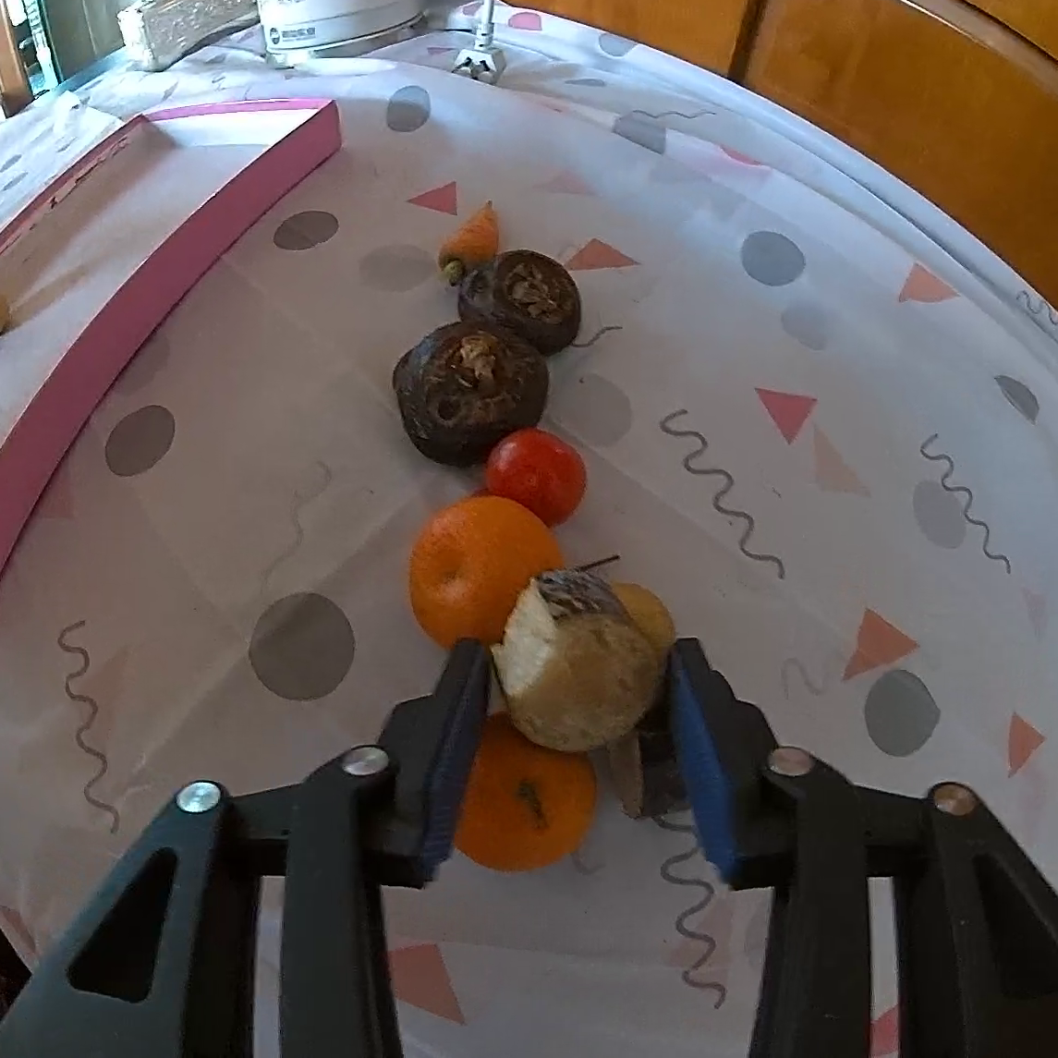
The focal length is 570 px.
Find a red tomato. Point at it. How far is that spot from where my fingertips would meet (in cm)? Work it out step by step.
Where the fingertips would meet: pixel (580, 657), depth ~ 12.9 cm
Red tomato: pixel (533, 468), depth ~ 15.7 cm
Forward = object depth - fingertip depth = 15.7 - 12.9 = 2.8 cm
Right of the fingertips ~ -1.3 cm
Down from the fingertips ~ -4.6 cm
Straight-line distance = sqrt(forward**2 + right**2 + down**2) = sqrt(2.8**2 + (-1.3)**2 + (-4.6)**2) = 5.5 cm
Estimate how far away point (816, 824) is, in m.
0.060
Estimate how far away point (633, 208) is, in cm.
25.4
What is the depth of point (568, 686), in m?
0.103
